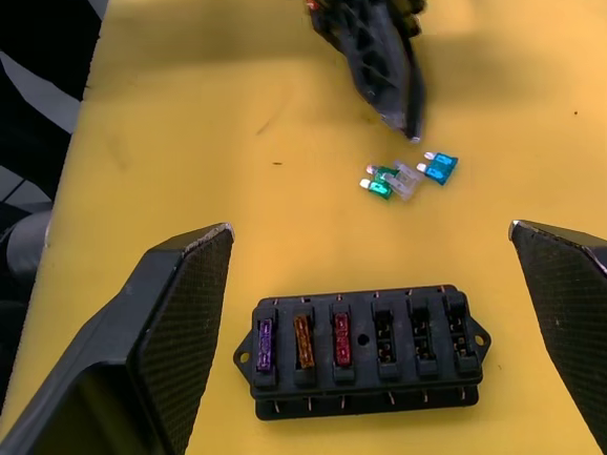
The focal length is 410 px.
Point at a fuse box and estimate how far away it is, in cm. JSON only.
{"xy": [362, 350], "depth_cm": 16.2}
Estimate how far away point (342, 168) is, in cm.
23.1
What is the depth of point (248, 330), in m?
0.19
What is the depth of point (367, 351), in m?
0.16
